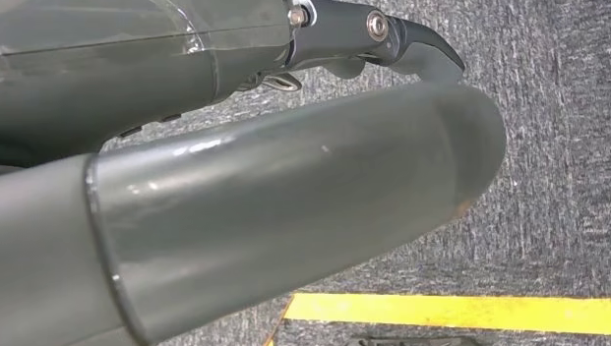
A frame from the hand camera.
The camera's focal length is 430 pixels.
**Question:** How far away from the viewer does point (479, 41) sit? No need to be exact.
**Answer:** In camera coordinates, point (479, 41) has a depth of 65 cm.

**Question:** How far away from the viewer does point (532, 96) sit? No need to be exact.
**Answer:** In camera coordinates, point (532, 96) has a depth of 59 cm.

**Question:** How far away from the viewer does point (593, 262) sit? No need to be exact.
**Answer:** In camera coordinates, point (593, 262) has a depth of 52 cm.

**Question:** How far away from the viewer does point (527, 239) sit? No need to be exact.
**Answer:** In camera coordinates, point (527, 239) has a depth of 56 cm.

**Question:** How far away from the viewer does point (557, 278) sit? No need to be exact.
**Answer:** In camera coordinates, point (557, 278) has a depth of 53 cm.

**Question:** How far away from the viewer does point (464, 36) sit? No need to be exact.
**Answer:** In camera coordinates, point (464, 36) has a depth of 66 cm.

